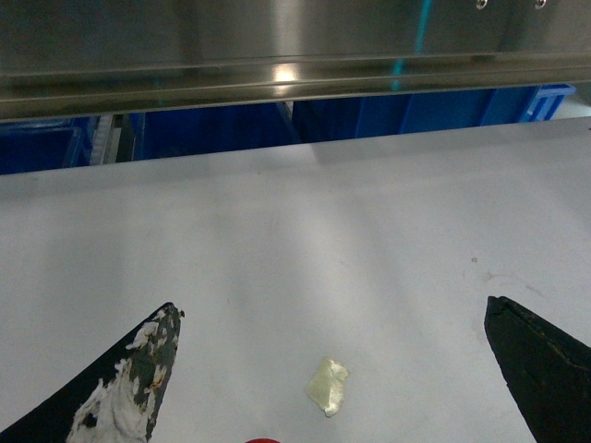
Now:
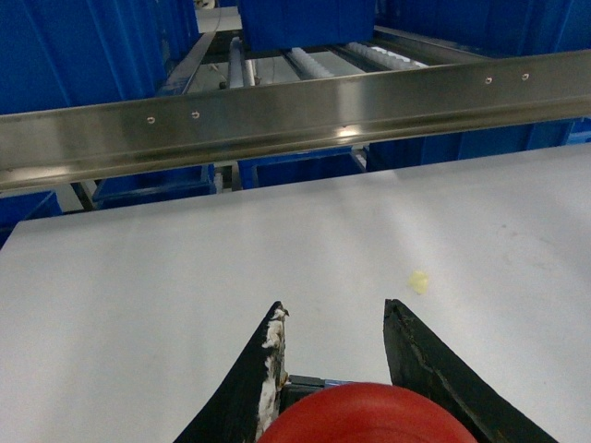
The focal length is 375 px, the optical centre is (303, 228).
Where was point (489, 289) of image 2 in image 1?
[451, 398]
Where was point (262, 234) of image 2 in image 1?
[55, 271]
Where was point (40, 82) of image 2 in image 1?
out of view
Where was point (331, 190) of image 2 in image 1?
[203, 178]
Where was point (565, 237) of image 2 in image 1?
[563, 284]
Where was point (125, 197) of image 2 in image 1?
out of view
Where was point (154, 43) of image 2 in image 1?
out of view
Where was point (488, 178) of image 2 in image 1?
[452, 168]
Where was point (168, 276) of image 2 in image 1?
out of view
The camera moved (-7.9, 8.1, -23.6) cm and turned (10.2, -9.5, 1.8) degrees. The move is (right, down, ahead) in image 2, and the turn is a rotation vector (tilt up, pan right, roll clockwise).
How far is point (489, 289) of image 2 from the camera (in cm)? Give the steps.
Match in image 1: (451, 398)
Lens distortion: small
Without the rotation = (451, 398) rotated by (-10.2, 9.5, -1.8) degrees = (559, 501)
Disparity in y = 501 - 289 = 212 px
Pixels from centre = 501 - 228 = 273 px
Depth = (focal length * move down - pixels from centre * move ahead) / disparity = (375 * 8.1 - 273 * (-23.6)) / 212 = (3037.5 - (-6442.8)) / 212 = 9480.3 / 212 = 44.7 cm
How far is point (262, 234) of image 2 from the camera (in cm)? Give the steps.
Match in image 1: (55, 271)
Lens distortion: small
Without the rotation = (55, 271) rotated by (-10.2, 9.5, -1.8) degrees = (132, 340)
Disparity in x = 132 - 262 = -130 px
Pixels from centre = 132 - 303 = -171 px
Depth = (focal length * move right - pixels from centre * move ahead) / disparity = (375 * (-7.9) - (-171) * (-23.6)) / (-130) = (-2962.5 - 4035.6) / (-130) = -6998.1 / (-130) = 53.8 cm
